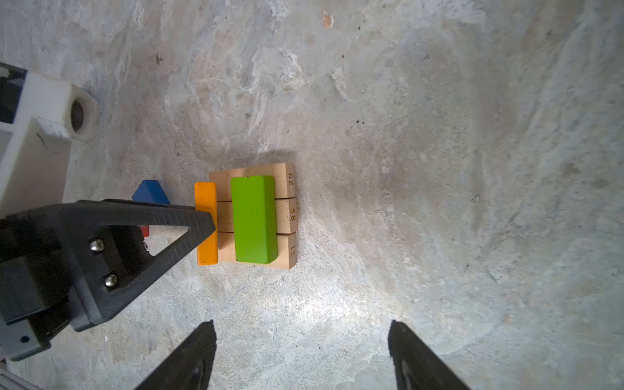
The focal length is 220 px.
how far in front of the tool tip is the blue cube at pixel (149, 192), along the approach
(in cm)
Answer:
14.7 centimeters
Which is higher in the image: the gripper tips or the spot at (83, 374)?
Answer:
the gripper tips
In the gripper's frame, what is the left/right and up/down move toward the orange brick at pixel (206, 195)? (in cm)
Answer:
6.8 centimeters to the left; 2.3 centimeters up
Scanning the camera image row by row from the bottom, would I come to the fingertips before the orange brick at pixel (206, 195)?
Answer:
yes
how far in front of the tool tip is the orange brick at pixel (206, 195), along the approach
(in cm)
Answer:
8.9 centimeters
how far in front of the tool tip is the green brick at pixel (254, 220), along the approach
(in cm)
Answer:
7.8 centimeters
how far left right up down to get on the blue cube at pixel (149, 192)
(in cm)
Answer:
15.1 centimeters to the left; 0.2 centimeters up
